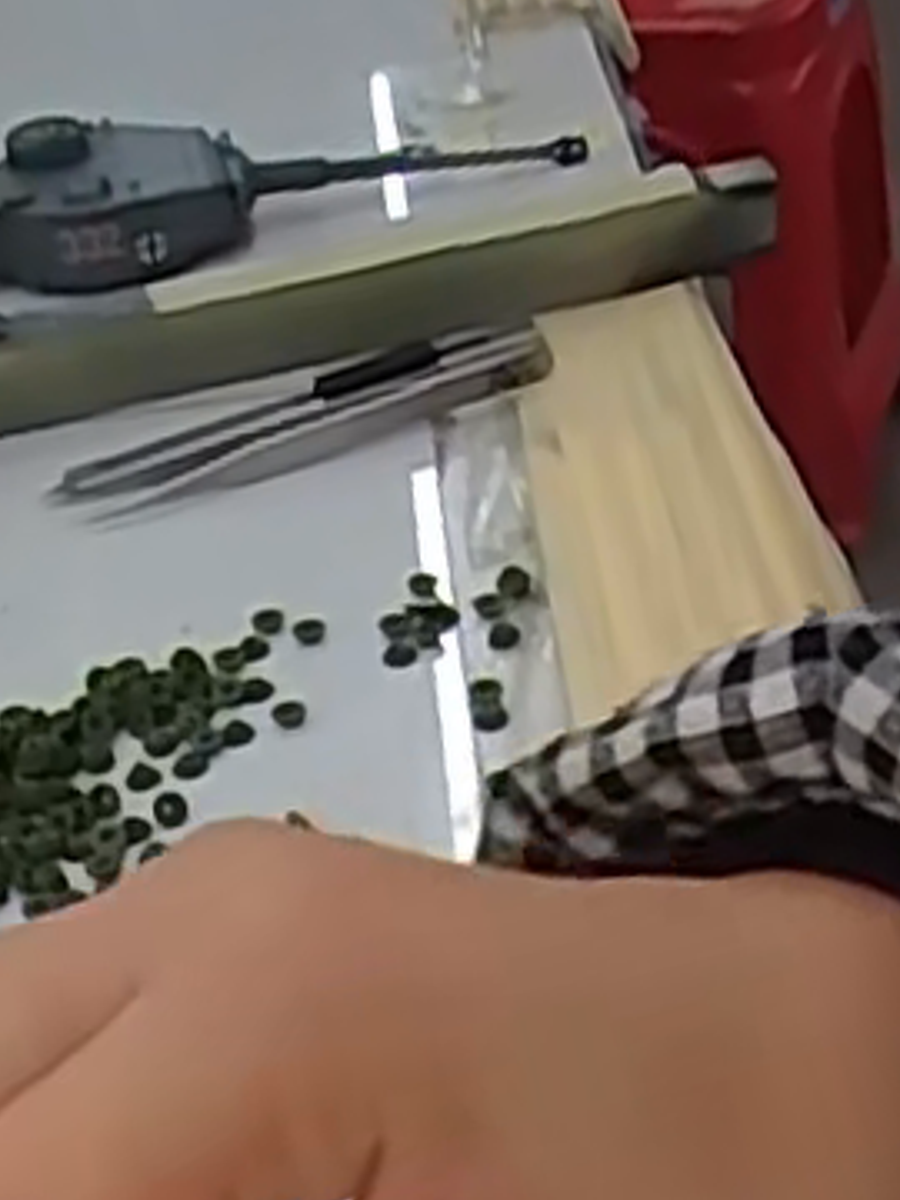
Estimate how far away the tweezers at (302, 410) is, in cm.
50.2
